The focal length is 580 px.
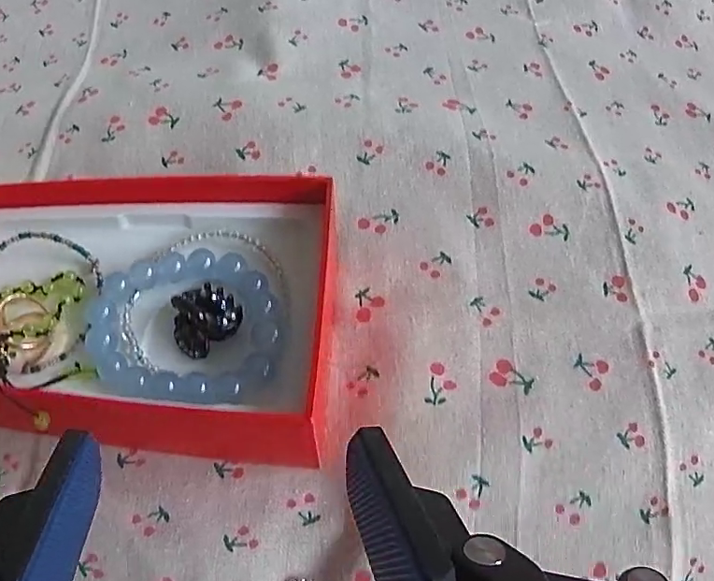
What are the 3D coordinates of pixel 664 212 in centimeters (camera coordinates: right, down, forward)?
(15.5, -3.7, 25.4)

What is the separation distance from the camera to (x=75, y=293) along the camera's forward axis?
0.659 ft

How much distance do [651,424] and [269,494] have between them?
0.496 ft

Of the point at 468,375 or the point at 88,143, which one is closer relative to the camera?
the point at 468,375

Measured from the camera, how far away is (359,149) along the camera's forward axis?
27.4 centimetres

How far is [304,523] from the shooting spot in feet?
0.63

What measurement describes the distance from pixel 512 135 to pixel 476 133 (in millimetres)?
20

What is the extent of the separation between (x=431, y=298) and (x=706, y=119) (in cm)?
21.8

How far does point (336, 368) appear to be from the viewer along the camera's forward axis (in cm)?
22.8

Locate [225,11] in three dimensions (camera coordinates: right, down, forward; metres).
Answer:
(-0.077, -0.181, 0.334)

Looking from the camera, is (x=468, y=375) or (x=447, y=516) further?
(x=468, y=375)

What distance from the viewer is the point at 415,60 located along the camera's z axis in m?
0.32

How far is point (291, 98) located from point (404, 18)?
10.7 centimetres

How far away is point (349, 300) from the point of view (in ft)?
0.80

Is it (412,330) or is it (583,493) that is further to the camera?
(412,330)

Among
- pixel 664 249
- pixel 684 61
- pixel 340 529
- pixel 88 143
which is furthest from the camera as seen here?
pixel 684 61

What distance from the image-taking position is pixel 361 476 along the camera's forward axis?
107mm

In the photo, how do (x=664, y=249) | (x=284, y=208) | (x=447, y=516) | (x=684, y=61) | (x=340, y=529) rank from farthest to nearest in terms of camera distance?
1. (x=684, y=61)
2. (x=664, y=249)
3. (x=284, y=208)
4. (x=340, y=529)
5. (x=447, y=516)

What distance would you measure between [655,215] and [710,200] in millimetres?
42

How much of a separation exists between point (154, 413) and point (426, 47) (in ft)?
0.87

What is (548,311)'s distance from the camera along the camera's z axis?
0.764 feet

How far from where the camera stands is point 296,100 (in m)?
0.29

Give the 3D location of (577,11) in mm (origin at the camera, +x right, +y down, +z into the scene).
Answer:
(157, -182, 334)
